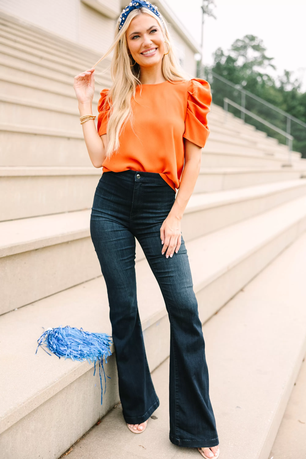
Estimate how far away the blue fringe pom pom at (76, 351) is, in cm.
134.9
